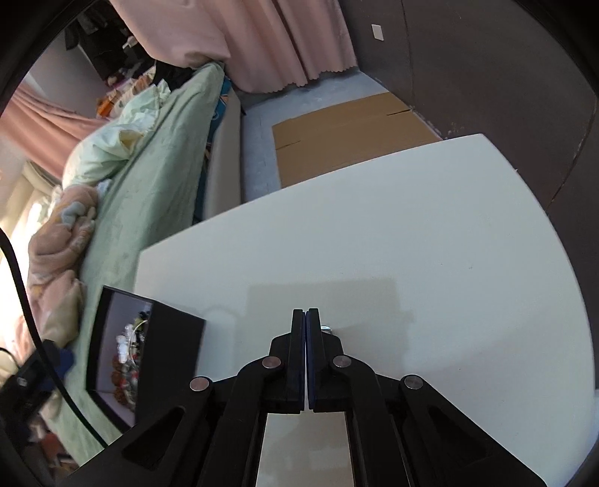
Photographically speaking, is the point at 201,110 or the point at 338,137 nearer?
the point at 201,110

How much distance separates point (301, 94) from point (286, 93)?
0.490 feet

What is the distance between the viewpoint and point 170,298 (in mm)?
205

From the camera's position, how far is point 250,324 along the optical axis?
0.549ft

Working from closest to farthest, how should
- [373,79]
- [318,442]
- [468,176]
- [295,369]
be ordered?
[295,369] < [318,442] < [468,176] < [373,79]

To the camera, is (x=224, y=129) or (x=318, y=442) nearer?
(x=318, y=442)

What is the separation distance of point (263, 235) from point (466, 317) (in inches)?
6.71

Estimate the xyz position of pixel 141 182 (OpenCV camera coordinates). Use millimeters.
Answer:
(-336, -157, 377)

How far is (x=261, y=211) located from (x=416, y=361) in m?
0.177

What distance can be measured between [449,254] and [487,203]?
63mm

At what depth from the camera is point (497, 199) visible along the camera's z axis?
0.136m

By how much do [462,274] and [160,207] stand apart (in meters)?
0.427

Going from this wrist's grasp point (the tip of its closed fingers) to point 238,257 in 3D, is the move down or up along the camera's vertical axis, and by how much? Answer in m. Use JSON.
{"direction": "up", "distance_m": 0.037}

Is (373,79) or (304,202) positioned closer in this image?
(304,202)

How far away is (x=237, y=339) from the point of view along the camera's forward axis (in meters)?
0.165

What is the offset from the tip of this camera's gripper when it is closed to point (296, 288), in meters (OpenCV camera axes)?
(-0.006, -0.014, 0.039)

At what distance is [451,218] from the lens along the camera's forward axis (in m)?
0.147

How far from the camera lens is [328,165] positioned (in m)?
0.823

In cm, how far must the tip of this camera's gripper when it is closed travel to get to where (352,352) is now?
4.0

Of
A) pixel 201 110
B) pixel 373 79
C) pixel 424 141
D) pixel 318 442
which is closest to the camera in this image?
pixel 318 442

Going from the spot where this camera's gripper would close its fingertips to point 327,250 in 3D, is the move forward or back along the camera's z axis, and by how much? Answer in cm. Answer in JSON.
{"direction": "forward", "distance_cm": 4.3}

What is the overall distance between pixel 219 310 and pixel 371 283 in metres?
0.122

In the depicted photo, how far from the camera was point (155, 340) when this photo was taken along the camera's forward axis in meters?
0.129

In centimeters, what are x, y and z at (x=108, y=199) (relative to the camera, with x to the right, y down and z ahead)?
(-48.9, -14.7, 41.2)

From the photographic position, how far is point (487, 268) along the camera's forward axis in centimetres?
12.3

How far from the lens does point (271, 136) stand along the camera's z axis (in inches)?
40.84

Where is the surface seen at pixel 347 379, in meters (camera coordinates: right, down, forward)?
(0.016, 0.043, 0.072)
